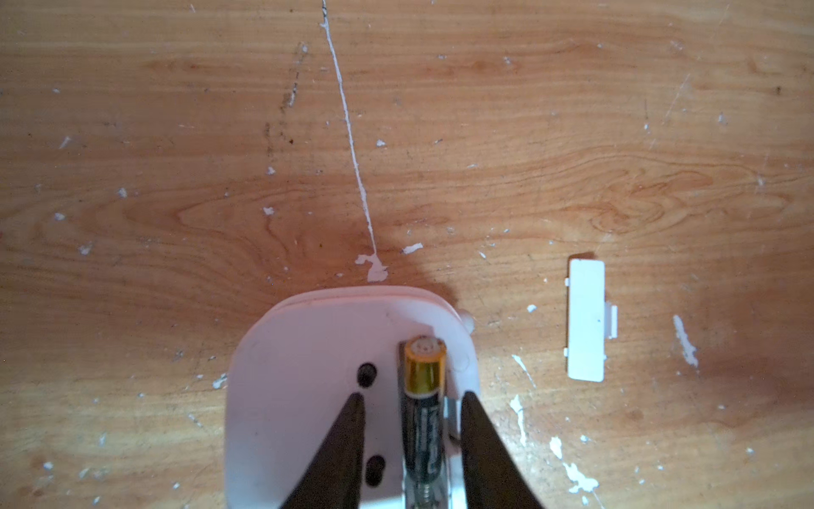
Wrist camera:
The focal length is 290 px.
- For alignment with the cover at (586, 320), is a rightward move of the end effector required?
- yes
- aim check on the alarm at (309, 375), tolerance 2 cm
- no
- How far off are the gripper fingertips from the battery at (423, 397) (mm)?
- That's about 11 mm.
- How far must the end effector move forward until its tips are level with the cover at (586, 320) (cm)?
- Something like 5.2 cm.
